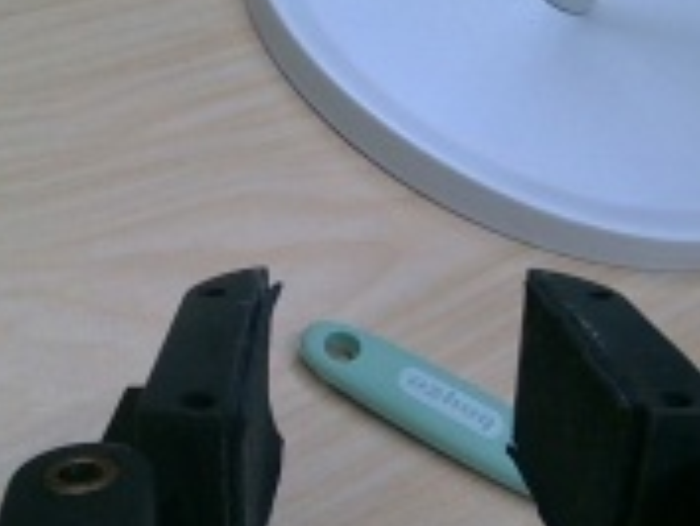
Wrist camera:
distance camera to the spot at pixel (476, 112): 23.9 centimeters
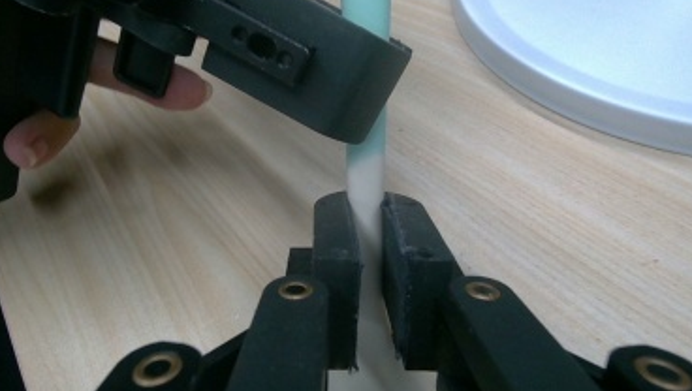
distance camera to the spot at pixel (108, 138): 18.4 centimeters
